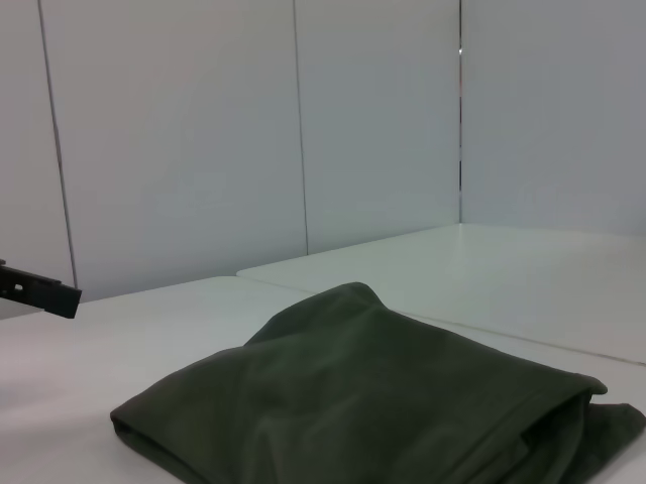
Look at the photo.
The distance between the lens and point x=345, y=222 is 115.8 centimetres.
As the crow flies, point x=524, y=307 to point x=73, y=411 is 46.6 centimetres.
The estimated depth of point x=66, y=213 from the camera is 83.6 centimetres.
